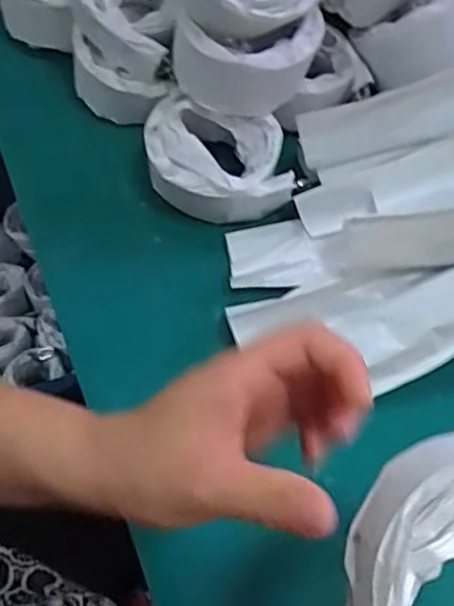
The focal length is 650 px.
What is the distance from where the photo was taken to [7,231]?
3.796 feet

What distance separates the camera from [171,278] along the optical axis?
494 millimetres

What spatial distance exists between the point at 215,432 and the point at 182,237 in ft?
0.763

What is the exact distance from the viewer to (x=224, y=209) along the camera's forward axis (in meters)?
0.451

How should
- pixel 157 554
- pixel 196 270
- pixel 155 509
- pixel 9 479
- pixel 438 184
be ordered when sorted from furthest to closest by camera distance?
1. pixel 196 270
2. pixel 438 184
3. pixel 157 554
4. pixel 9 479
5. pixel 155 509

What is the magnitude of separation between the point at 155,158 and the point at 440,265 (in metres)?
0.204

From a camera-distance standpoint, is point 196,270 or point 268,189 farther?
point 196,270

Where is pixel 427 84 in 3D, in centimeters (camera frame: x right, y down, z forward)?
(13.4, -14.6, 42.0)

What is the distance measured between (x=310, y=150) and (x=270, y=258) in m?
0.085

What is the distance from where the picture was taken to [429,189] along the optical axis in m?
0.433

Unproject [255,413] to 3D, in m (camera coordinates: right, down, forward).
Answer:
(0.012, 0.046, 0.287)

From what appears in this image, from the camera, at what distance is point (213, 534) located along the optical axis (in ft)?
1.219

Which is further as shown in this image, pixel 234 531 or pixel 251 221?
pixel 251 221

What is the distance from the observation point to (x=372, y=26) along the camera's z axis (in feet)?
1.561

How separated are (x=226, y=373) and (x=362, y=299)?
182 mm

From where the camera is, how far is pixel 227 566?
368 millimetres

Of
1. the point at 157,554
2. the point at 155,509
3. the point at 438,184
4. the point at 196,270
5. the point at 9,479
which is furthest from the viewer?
the point at 196,270

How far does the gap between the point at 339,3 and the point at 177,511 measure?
36.4 cm

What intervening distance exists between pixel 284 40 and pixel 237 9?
0.049m

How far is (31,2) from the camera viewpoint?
0.492m

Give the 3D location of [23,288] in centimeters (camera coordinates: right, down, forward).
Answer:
(-35.0, -2.9, 113.1)

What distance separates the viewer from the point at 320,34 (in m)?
0.433

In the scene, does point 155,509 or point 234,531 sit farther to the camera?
point 234,531
